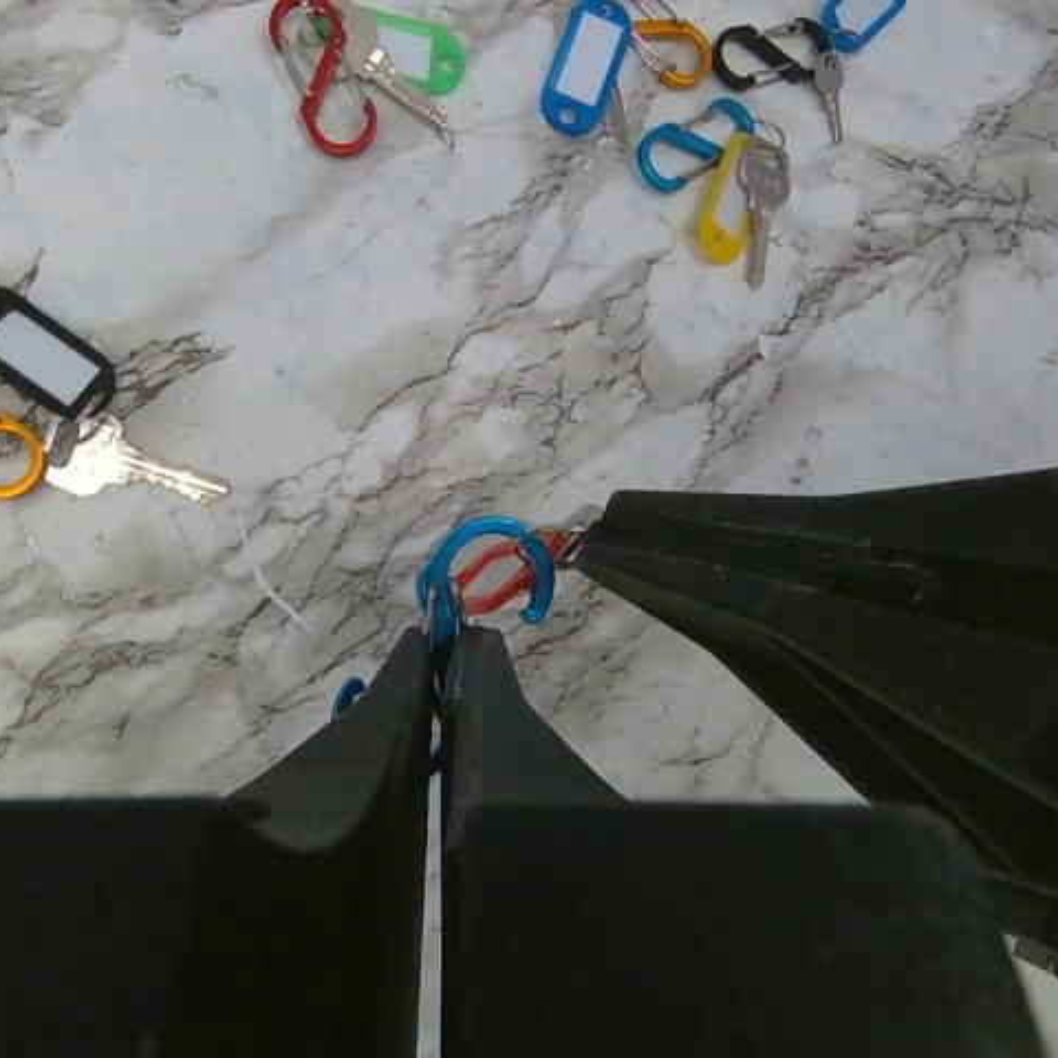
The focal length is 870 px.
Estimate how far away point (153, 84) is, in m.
0.260
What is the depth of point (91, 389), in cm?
24.6
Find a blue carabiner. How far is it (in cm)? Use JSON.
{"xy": [671, 133], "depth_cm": 30.0}
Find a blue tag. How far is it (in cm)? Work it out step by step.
Pixel: (587, 60)
Edges: (557, 56), (615, 75)
Span in pixels = sqrt((615 - 557)^2 + (75 - 56)^2) = 61 px
Real span ≈ 2.1 cm
Depth = focal length * real span / span in pixels = 870 * 2.1 / 61 = 30.0 cm
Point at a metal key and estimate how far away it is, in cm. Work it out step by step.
Pixel: (763, 166)
Edges: (763, 139), (763, 281)
Span in pixels = 281 - 139 = 142 px
Real span ≈ 5.1 cm
Depth = focal length * real span / span in pixels = 870 * 5.1 / 142 = 31.2 cm
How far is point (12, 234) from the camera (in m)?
0.247
